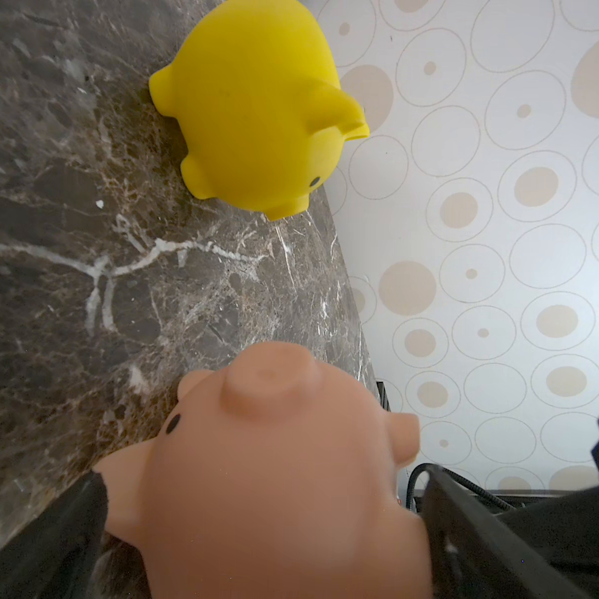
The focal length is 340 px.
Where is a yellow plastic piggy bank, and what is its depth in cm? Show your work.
Position in the image: (248, 86)
Edges: (188, 145), (335, 69)
Size in pixels = sqrt((335 - 188)**2 + (145 - 69)**2) = 165 px
Actual size ~ 9.3 cm
Depth = focal length * actual size / size in pixels = 340 * 9.3 / 165 = 19.2 cm
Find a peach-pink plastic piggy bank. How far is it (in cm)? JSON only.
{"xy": [252, 502], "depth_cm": 8.8}
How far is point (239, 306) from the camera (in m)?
0.25
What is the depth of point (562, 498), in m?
0.10
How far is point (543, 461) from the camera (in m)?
0.67
